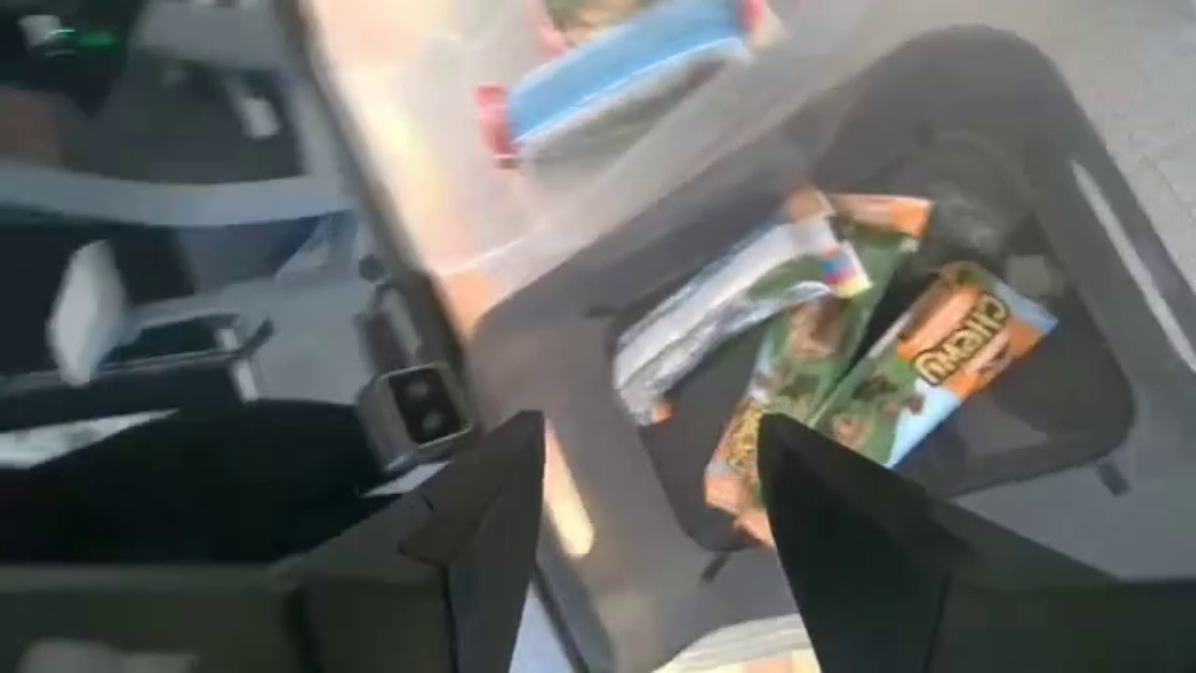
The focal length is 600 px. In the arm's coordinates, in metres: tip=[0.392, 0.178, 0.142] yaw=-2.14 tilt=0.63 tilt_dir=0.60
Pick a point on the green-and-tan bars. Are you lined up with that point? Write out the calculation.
Green-and-tan bars: at (879, 376)
Where the gripper would land if lowered vertically: (824, 352)
Gap right in the picture ≈ 0.018 m
Gap up in the picture ≈ -0.005 m
Picture right, in the arm's axes = (cos(yaw), sin(yaw)) = (cos(-2.14), sin(-2.14)) = (-0.539, -0.842)
Picture up, in the arm's axes = (-sin(yaw), cos(yaw)) = (0.842, -0.539)
Move = gap right × picture right + gap up × picture up = 0.018 × (-0.539, -0.842) + (-0.005) × (0.842, -0.539) = (-0.014, -0.012) m
New position = tip + move = (0.392, 0.178) + (-0.014, -0.012) = (0.378, 0.166) m
Distance to move = √((-0.014)² + (-0.012)²) = 0.018 m
Lined up (within 0.02 m)? 0.018 < 0.02, so yes
